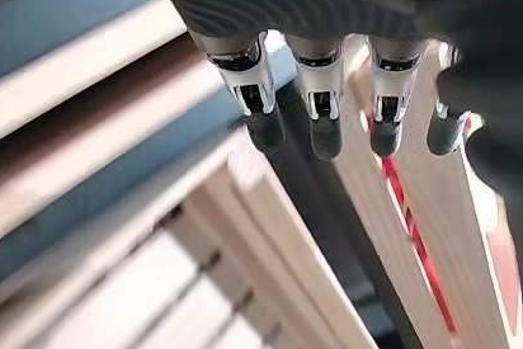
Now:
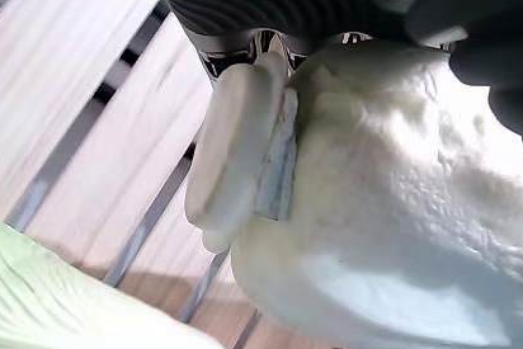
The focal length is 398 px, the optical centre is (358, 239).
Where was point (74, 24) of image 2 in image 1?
[120, 288]
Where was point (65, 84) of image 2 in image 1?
[100, 326]
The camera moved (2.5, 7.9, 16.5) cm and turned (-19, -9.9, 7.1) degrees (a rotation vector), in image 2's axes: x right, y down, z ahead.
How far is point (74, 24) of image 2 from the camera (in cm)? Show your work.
Same point in image 1: (120, 288)
Lens distortion: small
With the camera's turn undone = (120, 288) rotated by (19, 9.9, -7.1) degrees = (204, 179)
Disparity in y = 179 - 24 = 155 px
Pixels from centre = 179 - 239 = -60 px
Depth = (focal length * move down - pixels from centre * move ahead) / disparity = (398 * 7.9 - (-60) * 16.5) / 155 = (3144.2 - (-990)) / 155 = 4134.2 / 155 = 26.7 cm
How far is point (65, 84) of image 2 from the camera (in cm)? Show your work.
Same point in image 1: (100, 326)
Lens distortion: small
With the camera's turn undone = (100, 326) rotated by (19, 9.9, -7.1) degrees = (197, 215)
Disparity in x = 197 - 65 = 132 px
Pixels from centre = 197 - 358 = -161 px
Depth = (focal length * move right - pixels from centre * move ahead) / disparity = (398 * 2.5 - (-161) * 16.5) / 132 = (995 - (-2656.5)) / 132 = 3651.5 / 132 = 27.7 cm
